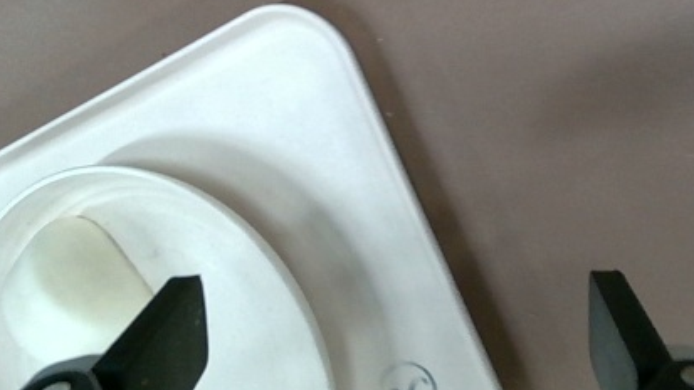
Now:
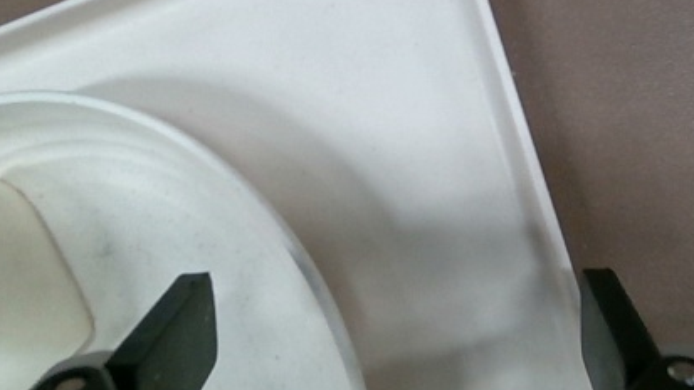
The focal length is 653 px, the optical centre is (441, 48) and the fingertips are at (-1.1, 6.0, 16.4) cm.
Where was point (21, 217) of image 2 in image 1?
[98, 240]
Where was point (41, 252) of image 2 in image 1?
[115, 261]
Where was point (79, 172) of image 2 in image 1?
[128, 206]
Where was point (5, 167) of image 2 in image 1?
[82, 207]
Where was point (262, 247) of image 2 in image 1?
[249, 243]
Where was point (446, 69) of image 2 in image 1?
[345, 117]
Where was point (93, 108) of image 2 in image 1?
[119, 173]
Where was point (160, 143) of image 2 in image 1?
[172, 187]
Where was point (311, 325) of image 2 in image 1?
[287, 289]
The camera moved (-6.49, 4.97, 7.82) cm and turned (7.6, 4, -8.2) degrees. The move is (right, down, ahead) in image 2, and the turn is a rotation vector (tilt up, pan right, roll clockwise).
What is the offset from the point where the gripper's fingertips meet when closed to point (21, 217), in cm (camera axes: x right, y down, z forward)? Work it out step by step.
In image 1: (98, 240)
Lens distortion: small
Corrected for the turn = (98, 240) rotated by (-7.6, -4, 8.2) degrees = (-13, 289)
Shift in y = 289 - 217 = 72 px
Pixels from centre = 289 - 48 = 241 px
Depth = (focal length · move down - pixels from centre · move ahead) / shift = (653 · 4.97 - 241 · 7.82) / 72 = (3245.41 - 1884.62) / 72 = 1360.79 / 72 = 18.9 cm
Right of the camera ≈ -12.3 cm
Down from the camera ≈ 5.0 cm
From the fingertips = (right, down, depth) - fingertips = (-12.3, 5.0, 18.9) - (-1.1, 6.0, 16.4) = (-11.2, -1.0, 2.5) cm
Is that point where the fingertips would close? no
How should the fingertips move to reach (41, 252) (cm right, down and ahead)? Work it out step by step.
In image 1: (115, 261)
Lens distortion: small
Corrected for the turn = (115, 261) rotated by (-7.6, -4, 8.2) degrees = (1, 315)
Shift in y = 315 - 252 = 63 px
Pixels from centre = 315 - 48 = 267 px
Depth = (focal length · move down - pixels from centre · move ahead) / shift = (653 · 4.97 - 267 · 7.82) / 63 = (3245.41 - 2087.94) / 63 = 1157.47 / 63 = 18.4 cm
Right of the camera ≈ -11.4 cm
Down from the camera ≈ 5.9 cm
From the fingertips = (right, down, depth) - fingertips = (-11.4, 5.9, 18.4) - (-1.1, 6.0, 16.4) = (-10.3, -0.1, 2.0) cm
Is that point where the fingertips would close? no
